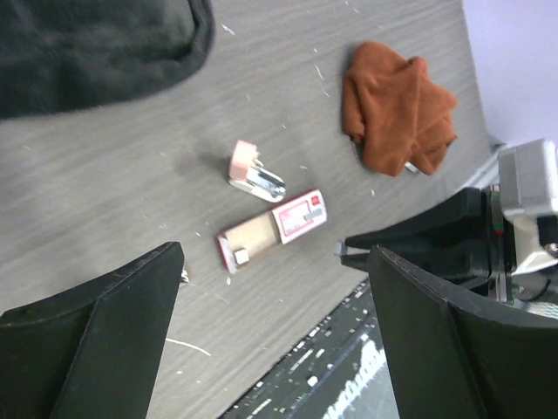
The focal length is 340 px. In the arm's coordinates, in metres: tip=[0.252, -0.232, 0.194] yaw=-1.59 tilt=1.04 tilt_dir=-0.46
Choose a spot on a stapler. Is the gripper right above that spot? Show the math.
Stapler: at (268, 182)
Spot straight below the gripper: (153, 232)
Error right in the image ≈ 0.106 m
Error up in the image ≈ 0.048 m
Image right, in the arm's axes = (cos(yaw), sin(yaw)) = (cos(-1.59), sin(-1.59)) = (-0.019, -1.000)
Image up, in the arm's axes = (-sin(yaw), cos(yaw)) = (1.000, -0.019)
Move = error right × image right + error up × image up = 0.106 × (-0.019, -1.000) + 0.048 × (1.000, -0.019) = (0.046, -0.107) m
Goal = tip + move = (0.252, -0.232) + (0.046, -0.107) = (0.298, -0.339) m
Distance to move = √(0.046² + (-0.107)²) = 0.116 m
Lined up (within 0.02 m)? 0.116 ≥ 0.02, so no
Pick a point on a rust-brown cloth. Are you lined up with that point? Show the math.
Rust-brown cloth: at (396, 111)
Spot straight below the gripper: (153, 232)
Error right in the image ≈ 0.271 m
Error up in the image ≈ 0.143 m
Image right, in the arm's axes = (cos(yaw), sin(yaw)) = (cos(-1.59), sin(-1.59)) = (-0.019, -1.000)
Image up, in the arm's axes = (-sin(yaw), cos(yaw)) = (1.000, -0.019)
Move = error right × image right + error up × image up = 0.271 × (-0.019, -1.000) + 0.143 × (1.000, -0.019) = (0.138, -0.274) m
Goal = tip + move = (0.252, -0.232) + (0.138, -0.274) = (0.390, -0.506) m
Distance to move = √(0.138² + (-0.274)²) = 0.307 m
Lined up (within 0.02 m)? 0.307 ≥ 0.02, so no
